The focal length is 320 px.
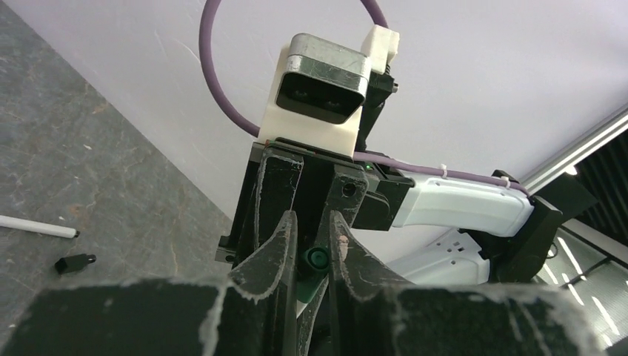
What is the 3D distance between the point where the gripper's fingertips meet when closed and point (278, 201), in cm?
3.1

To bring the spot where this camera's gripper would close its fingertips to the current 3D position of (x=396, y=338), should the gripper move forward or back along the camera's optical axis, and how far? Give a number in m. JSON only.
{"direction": "back", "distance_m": 0.115}

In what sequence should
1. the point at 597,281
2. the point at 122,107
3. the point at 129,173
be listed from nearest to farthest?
1. the point at 129,173
2. the point at 122,107
3. the point at 597,281

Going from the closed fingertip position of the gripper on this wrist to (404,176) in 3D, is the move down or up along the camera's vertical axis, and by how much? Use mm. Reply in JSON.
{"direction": "up", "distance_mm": 21}

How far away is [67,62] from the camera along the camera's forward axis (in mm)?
535

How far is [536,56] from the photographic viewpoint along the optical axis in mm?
638

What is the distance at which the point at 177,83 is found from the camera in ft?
1.960

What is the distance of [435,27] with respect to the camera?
23.82 inches

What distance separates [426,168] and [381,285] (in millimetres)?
292

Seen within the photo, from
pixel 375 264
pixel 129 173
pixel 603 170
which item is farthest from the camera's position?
pixel 603 170

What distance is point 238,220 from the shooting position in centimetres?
20.6

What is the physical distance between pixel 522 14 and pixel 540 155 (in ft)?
0.982

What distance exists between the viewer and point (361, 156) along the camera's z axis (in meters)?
0.281

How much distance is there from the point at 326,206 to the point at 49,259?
291mm

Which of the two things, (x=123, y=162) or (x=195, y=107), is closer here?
(x=123, y=162)

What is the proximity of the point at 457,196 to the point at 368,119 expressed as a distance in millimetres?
141

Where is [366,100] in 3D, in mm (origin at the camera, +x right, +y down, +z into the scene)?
(26, -44, 179)

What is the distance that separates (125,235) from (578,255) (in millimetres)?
3857

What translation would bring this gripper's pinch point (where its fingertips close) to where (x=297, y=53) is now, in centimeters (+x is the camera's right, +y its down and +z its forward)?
(-0.8, -7.7, 0.0)

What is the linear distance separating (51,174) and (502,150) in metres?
0.785

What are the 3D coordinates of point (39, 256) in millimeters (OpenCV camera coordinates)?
(-258, 72, 293)

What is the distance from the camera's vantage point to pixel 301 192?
18.2cm

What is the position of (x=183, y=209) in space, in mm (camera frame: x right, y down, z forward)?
(-229, 51, 538)

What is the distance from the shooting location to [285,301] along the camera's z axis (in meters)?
0.069

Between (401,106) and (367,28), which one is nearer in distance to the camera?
(367,28)

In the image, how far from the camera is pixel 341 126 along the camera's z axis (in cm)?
19.0

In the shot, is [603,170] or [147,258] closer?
[147,258]
